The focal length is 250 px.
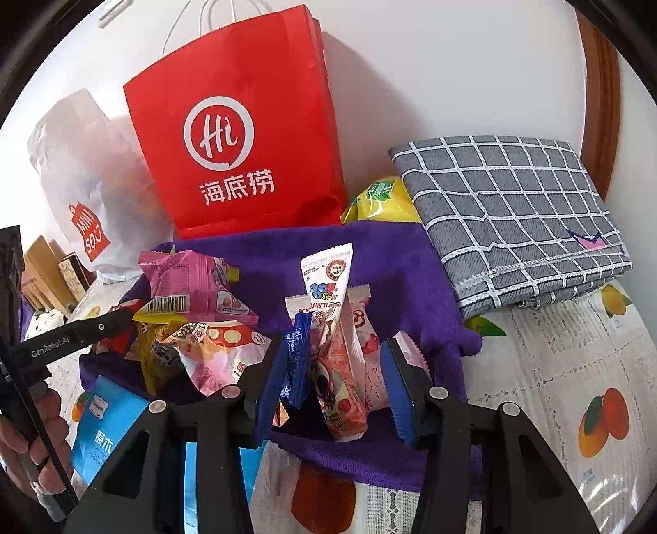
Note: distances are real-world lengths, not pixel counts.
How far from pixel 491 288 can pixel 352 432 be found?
146 mm

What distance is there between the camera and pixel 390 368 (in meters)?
0.099

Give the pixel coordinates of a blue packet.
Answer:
(103, 427)

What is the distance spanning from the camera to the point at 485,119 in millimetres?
261

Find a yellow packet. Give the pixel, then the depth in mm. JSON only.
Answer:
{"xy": [382, 201], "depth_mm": 266}

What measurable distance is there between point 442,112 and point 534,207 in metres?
0.175

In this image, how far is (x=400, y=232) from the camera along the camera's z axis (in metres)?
0.237

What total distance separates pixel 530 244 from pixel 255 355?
26.1 centimetres

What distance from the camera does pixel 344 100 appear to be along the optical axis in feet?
0.888

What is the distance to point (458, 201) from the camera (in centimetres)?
22.9

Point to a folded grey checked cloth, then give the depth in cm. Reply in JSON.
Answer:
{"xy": [509, 210], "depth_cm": 22.6}

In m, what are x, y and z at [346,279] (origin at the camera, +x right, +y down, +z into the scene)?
(0.008, 0.000, 0.151)

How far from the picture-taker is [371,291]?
0.713 feet

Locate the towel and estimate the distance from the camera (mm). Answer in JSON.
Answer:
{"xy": [390, 279], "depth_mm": 217}

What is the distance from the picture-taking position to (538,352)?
0.150 metres

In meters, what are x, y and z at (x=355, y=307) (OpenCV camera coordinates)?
(0.016, 0.021, 0.192)

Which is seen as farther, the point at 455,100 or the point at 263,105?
the point at 455,100

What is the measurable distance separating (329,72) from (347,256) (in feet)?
0.863

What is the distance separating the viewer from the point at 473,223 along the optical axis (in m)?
0.212

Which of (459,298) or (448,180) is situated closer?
(459,298)

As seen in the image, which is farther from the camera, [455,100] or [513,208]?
[455,100]
